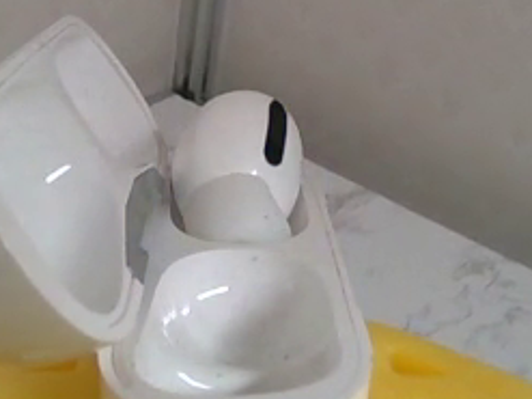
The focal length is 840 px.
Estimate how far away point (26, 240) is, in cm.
5.6
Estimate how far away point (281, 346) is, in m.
0.071
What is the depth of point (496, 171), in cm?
75.7
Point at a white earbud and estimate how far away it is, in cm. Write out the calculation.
Location: (238, 160)
Edges: (173, 167), (300, 167)
Span in pixels = 300 - 173 = 127 px
True span ≈ 1.4 cm
Depth = focal length × true span / span in pixels = 840 × 1.4 / 127 = 9.3 cm
